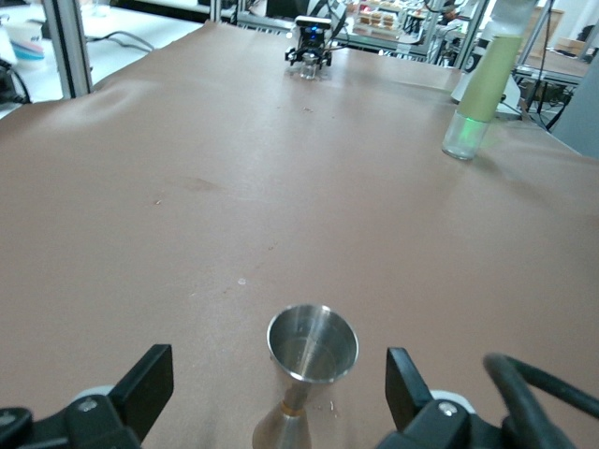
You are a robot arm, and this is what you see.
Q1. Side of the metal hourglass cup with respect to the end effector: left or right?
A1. right

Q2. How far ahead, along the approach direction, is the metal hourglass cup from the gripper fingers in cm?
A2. roughly 4.6 centimetres

